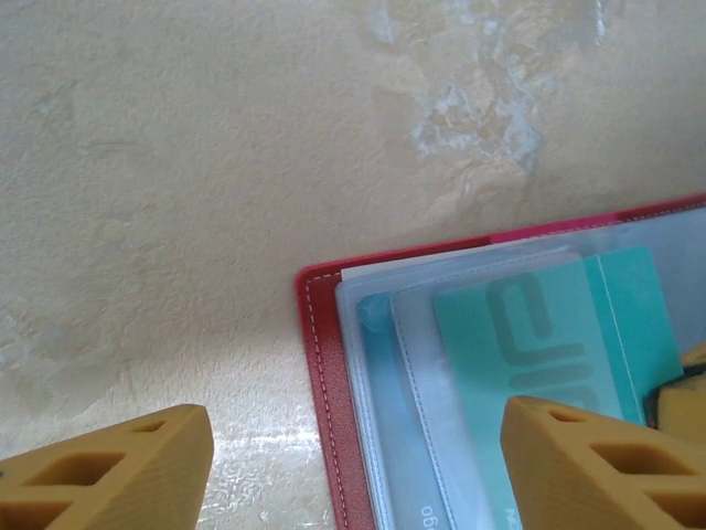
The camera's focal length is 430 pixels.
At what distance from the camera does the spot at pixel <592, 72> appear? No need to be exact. 133 mm
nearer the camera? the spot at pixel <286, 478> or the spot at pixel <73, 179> The spot at pixel <73, 179>
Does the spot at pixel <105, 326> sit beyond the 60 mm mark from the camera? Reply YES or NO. YES
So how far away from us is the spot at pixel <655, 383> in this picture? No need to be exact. 117 mm
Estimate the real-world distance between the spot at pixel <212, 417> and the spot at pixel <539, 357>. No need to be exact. 94 mm
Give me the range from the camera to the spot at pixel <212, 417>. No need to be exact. 120 mm
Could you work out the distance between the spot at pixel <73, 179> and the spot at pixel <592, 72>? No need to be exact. 151 mm
